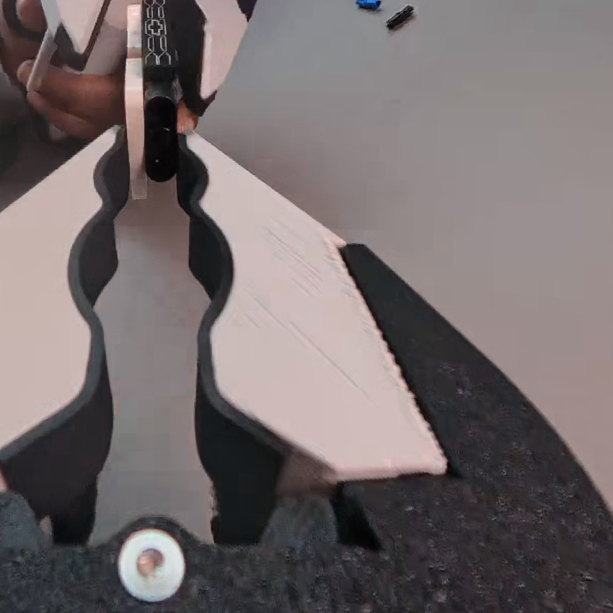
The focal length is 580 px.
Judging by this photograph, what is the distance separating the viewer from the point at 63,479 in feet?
0.236

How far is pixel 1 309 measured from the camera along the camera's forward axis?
77 mm

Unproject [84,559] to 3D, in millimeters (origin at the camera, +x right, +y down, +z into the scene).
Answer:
(-21, 22, 54)

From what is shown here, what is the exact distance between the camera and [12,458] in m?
0.063

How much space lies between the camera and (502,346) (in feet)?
0.671

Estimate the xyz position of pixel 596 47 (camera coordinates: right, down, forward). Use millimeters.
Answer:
(117, -112, 265)

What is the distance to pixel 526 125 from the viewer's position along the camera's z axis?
250 mm

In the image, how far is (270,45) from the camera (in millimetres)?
331

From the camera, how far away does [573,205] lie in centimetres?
22.6

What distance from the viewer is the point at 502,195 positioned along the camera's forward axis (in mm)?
235

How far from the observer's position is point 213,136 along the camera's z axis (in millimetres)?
297
